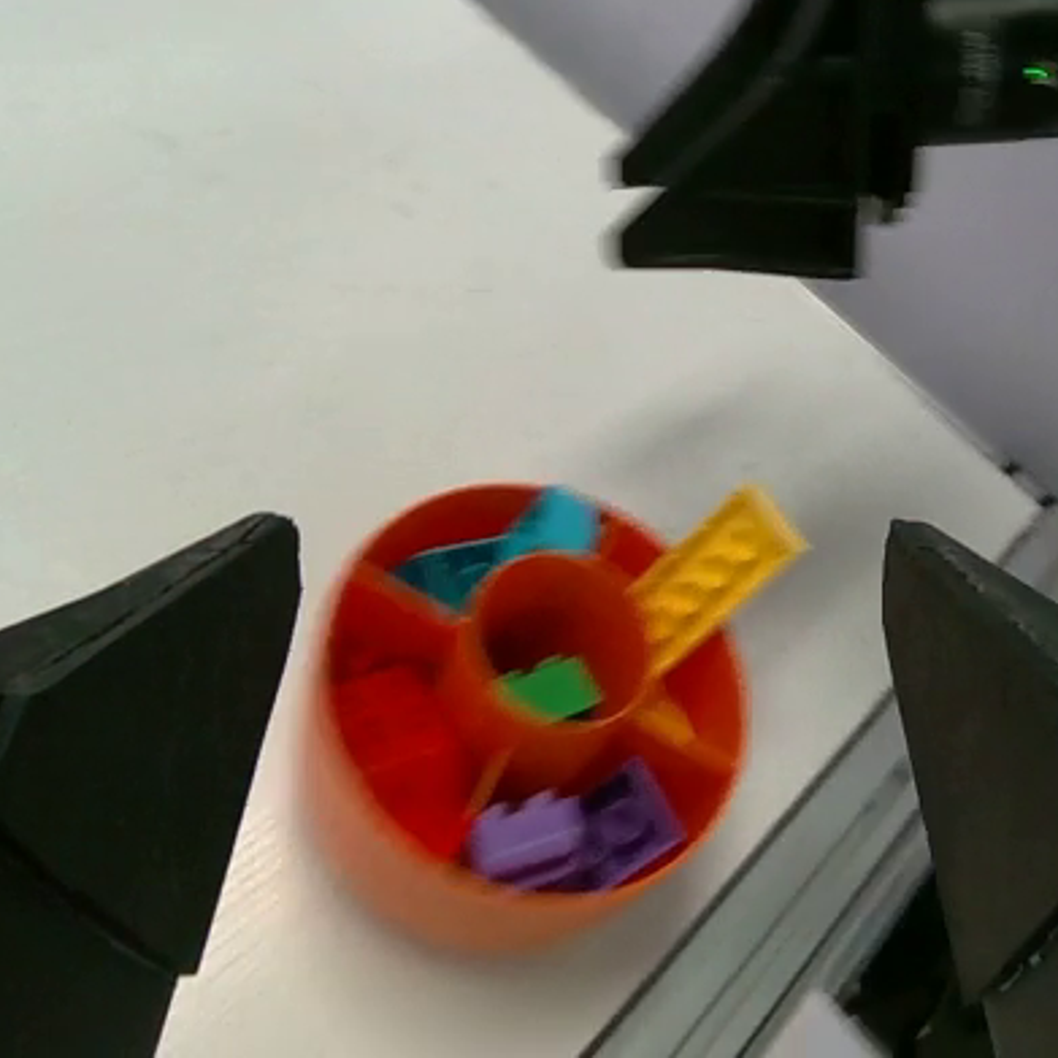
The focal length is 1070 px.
Input: Depth reading at the purple lego @ (526, 842)?
Output: about 31.6 cm
Input: Give your best guess for how wide the purple lego @ (526, 842) is.
Output: about 3.4 cm
Input: Does the width of the central cup exceed 9 cm?
Output: no
Input: Using depth, how far is the purple lego @ (526, 842) from the central cup @ (545, 604)?
Output: about 8.0 cm
